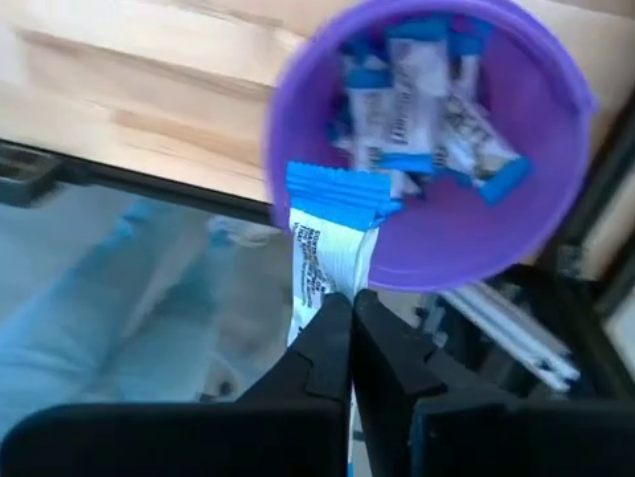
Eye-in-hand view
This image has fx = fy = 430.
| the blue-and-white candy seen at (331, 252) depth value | 11 cm |
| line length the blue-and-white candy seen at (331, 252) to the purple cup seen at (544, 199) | 16 cm |
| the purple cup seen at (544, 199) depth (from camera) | 22 cm |
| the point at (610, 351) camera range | 27 cm |
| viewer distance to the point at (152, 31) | 30 cm |
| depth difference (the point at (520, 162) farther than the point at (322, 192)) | 13 cm |
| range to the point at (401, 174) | 29 cm |
